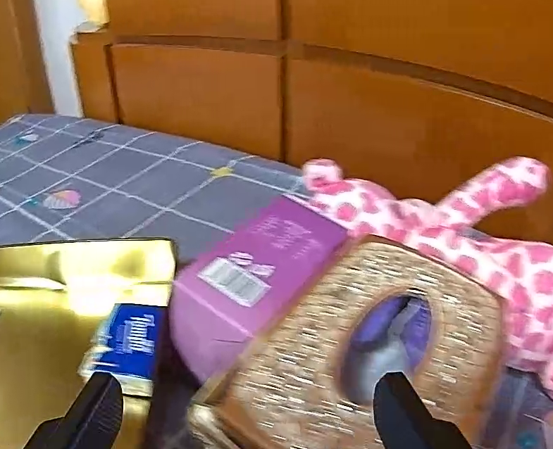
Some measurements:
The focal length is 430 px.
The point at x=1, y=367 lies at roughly 0.30 metres from the camera.
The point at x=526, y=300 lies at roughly 0.24 metres from the camera.
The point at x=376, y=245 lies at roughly 0.27 metres from the camera.
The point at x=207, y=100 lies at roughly 0.66 metres from the camera.
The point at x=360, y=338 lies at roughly 0.21 metres from the camera.
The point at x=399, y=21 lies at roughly 0.43 metres from the camera.
